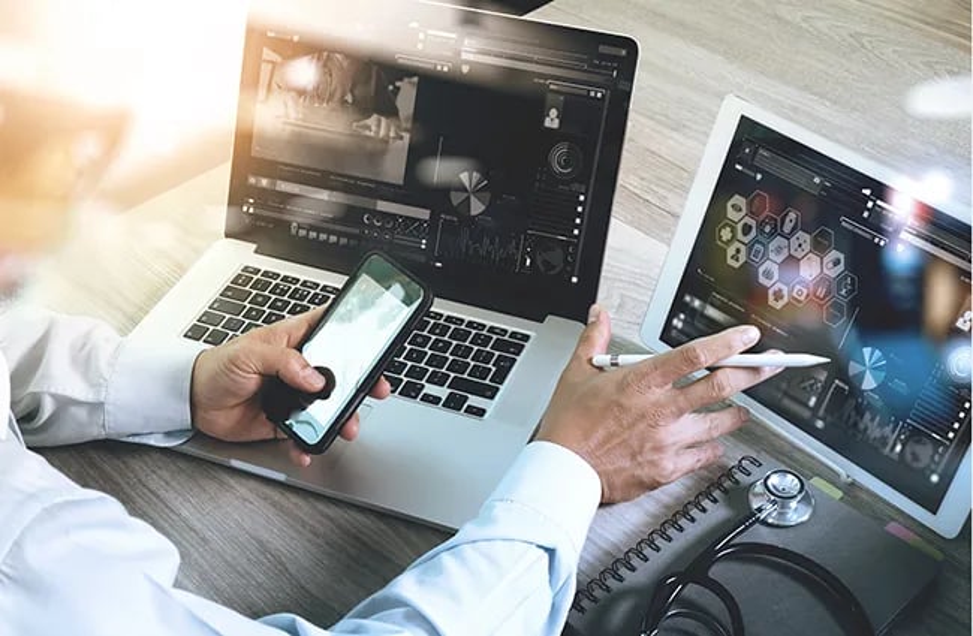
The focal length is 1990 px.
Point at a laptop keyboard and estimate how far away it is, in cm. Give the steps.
Location: (413, 370)
Edges: (216, 298), (509, 373)
Apparent size = sqrt((509 - 216)^2 + (373 - 298)^2) = 302 px
Real size: about 23.1 cm
Distance from the camera = focal length * real size / apparent size = 1990 * 23.1 / 302 = 152.2 cm
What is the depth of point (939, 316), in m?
1.326
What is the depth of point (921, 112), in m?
1.823
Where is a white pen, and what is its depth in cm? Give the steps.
Location: (723, 362)
Edges: (592, 359), (828, 359)
Apparent size = 828 - 592 = 236 px
Real size: about 16.0 cm
Distance from the camera = focal length * real size / apparent size = 1990 * 16.0 / 236 = 134.9 cm
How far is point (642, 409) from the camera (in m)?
1.366
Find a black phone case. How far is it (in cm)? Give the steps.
Location: (370, 376)
Edges: (294, 440), (412, 274)
Apparent size = sqrt((412 - 294)^2 + (440 - 274)^2) = 204 px
Real size: about 14.5 cm
Distance from the camera = focal length * real size / apparent size = 1990 * 14.5 / 204 = 141.4 cm
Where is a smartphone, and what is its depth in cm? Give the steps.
Location: (357, 344)
Edges: (301, 448), (400, 265)
Apparent size = sqrt((400 - 301)^2 + (448 - 265)^2) = 208 px
Real size: about 14.7 cm
Distance from the camera = focal length * real size / apparent size = 1990 * 14.7 / 208 = 140.6 cm
